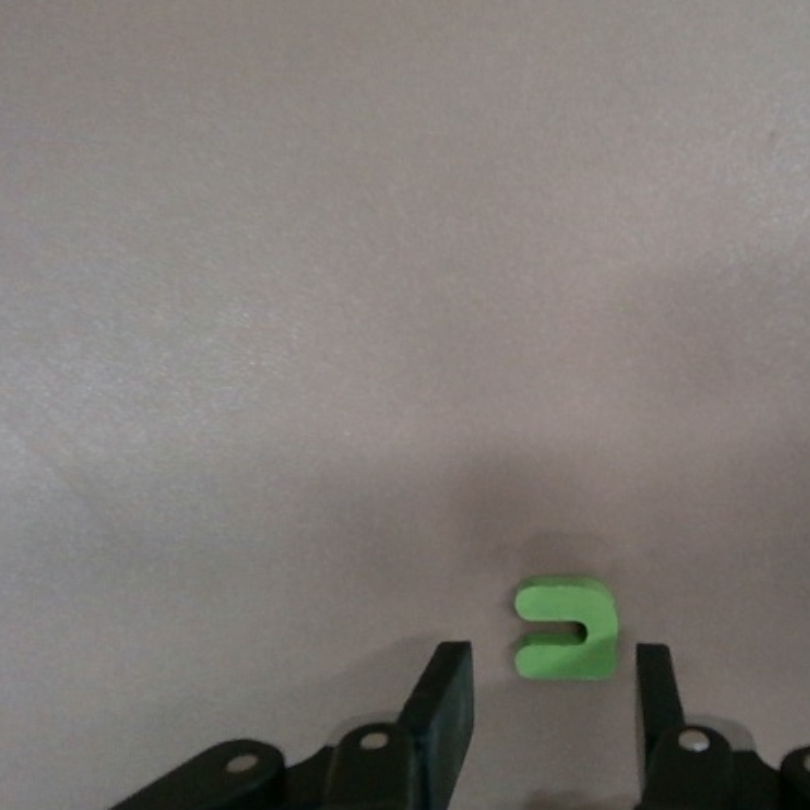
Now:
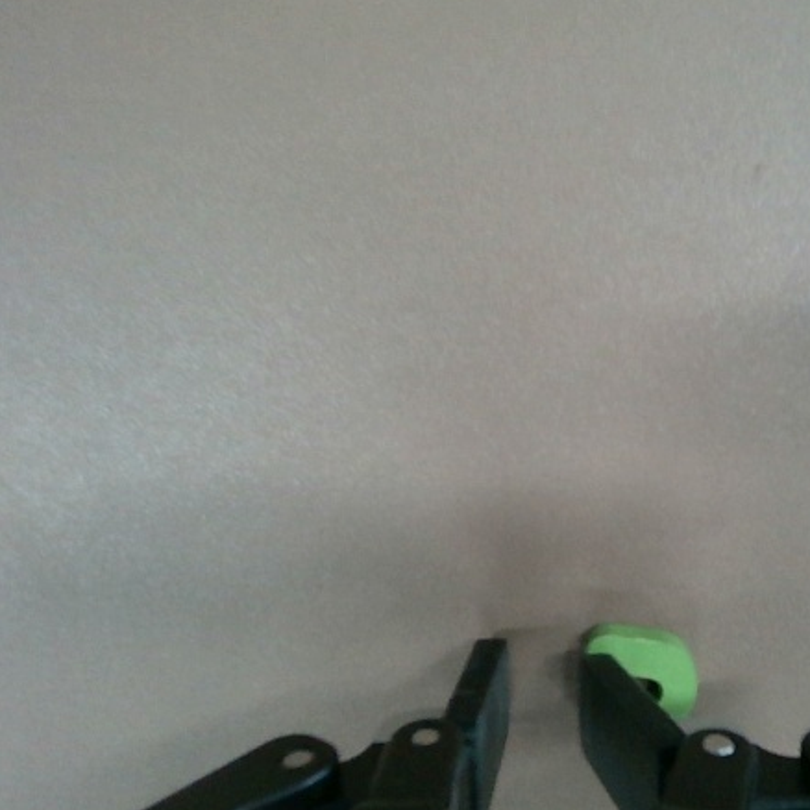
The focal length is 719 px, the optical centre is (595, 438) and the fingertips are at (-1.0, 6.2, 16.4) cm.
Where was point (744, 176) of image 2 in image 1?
[759, 143]
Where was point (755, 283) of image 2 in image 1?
[768, 243]
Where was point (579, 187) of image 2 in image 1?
[606, 154]
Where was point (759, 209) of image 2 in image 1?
[773, 174]
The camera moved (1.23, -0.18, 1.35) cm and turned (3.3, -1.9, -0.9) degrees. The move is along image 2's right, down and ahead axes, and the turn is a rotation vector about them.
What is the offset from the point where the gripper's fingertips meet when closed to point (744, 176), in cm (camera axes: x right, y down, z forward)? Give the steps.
In image 1: (759, 143)
Lens distortion: small
Without the rotation = (759, 143) rotated by (-3.3, 1.9, 0.9) degrees = (785, 191)
Parallax in x = 785 - 744 = 41 px
Pixels from centre = 785 - 595 = 190 px
Depth = (focal length * move right - pixels from centre * move ahead) / parallax = (719 * 1.23 - 190 * 1.35) / 41 = (884.37 - 256.5) / 41 = 627.87 / 41 = 15.3 cm
Right of the camera = (x - centre x) * depth / focal length = (744 - 595) * 15.3 / 719 = 3.2 cm
Down from the camera = (y - centre y) * depth / focal length = (176 - 438) * 15.3 / 719 = -5.6 cm
Offset = (right, down, depth) - fingertips = (3.2, -5.6, 15.3) - (-1.0, 6.2, 16.4) = (4.2, -11.8, -1.1) cm
Would the fingertips close on that exact spot? no
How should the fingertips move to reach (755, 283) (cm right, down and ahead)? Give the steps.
In image 1: (768, 243)
Lens distortion: small
Without the rotation = (768, 243) rotated by (-3.3, 1.9, 0.9) degrees = (794, 288)
Parallax in x = 794 - 755 = 39 px
Pixels from centre = 794 - 595 = 199 px
Depth = (focal length * move right - pixels from centre * move ahead) / parallax = (719 * 1.23 - 199 * 1.35) / 39 = (884.37 - 268.65) / 39 = 615.72 / 39 = 15.8 cm
Right of the camera = (x - centre x) * depth / focal length = (755 - 595) * 15.8 / 719 = 3.5 cm
Down from the camera = (y - centre y) * depth / focal length = (283 - 438) * 15.8 / 719 = -3.4 cm
Offset = (right, down, depth) - fingertips = (3.5, -3.4, 15.8) - (-1.0, 6.2, 16.4) = (4.5, -9.6, -0.6) cm
Would the fingertips close on that exact spot? no
